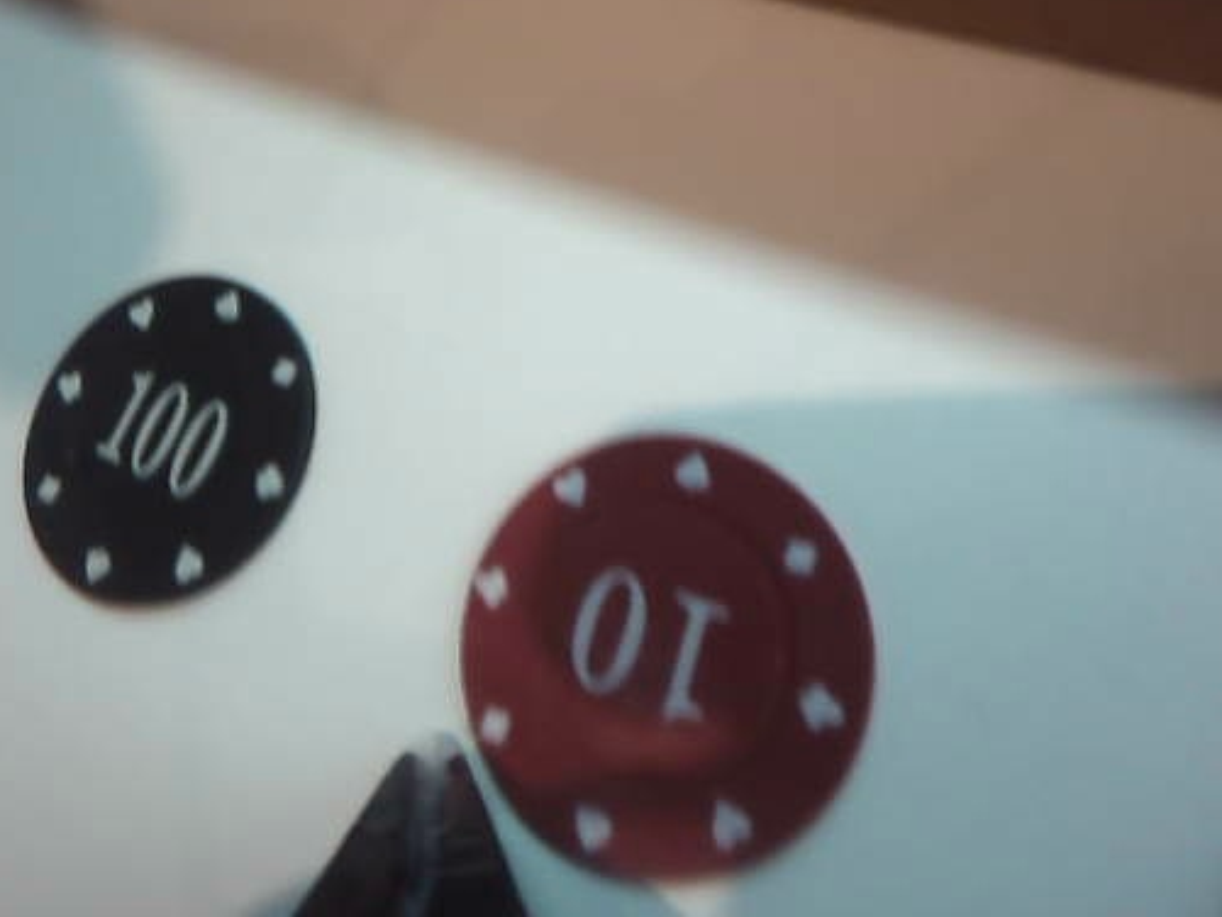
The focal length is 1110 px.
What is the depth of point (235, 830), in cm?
11.4
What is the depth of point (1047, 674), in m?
0.09
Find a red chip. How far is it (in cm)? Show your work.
Position in the image: (671, 637)
Endpoints: (462, 657), (871, 657)
Size in the image = 871 − 462 = 409 px
Actual size ≈ 3.9 cm
Depth = focal length × actual size / size in the image = 1110 × 3.9 / 409 = 10.6 cm
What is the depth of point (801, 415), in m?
0.11
